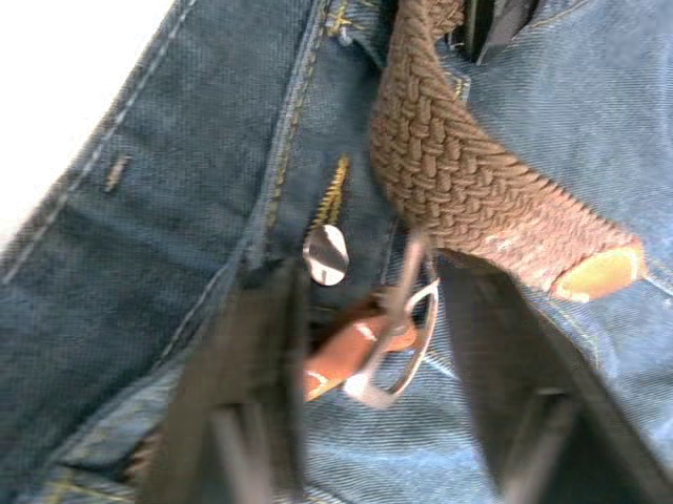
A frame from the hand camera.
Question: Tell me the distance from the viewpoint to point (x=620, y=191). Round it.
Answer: Approx. 17cm.

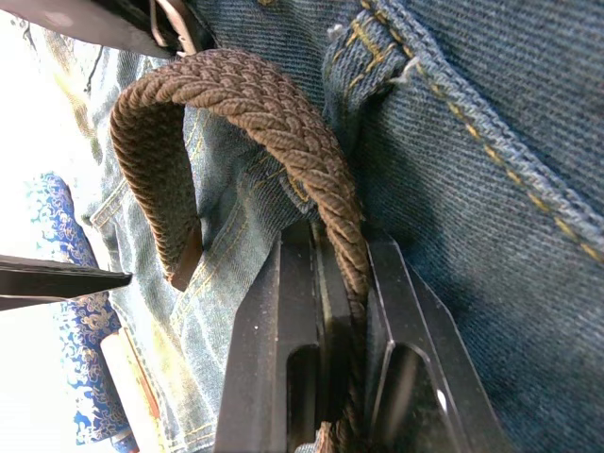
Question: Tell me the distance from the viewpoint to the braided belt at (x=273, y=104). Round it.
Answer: Approx. 7cm.

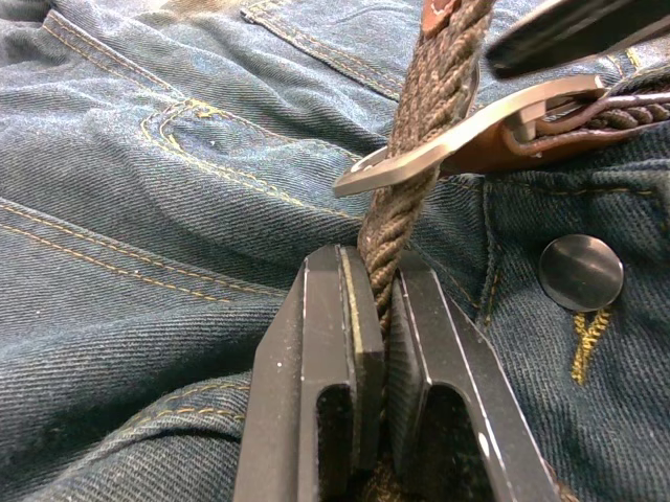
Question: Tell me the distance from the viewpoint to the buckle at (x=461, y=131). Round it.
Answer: Approx. 7cm.

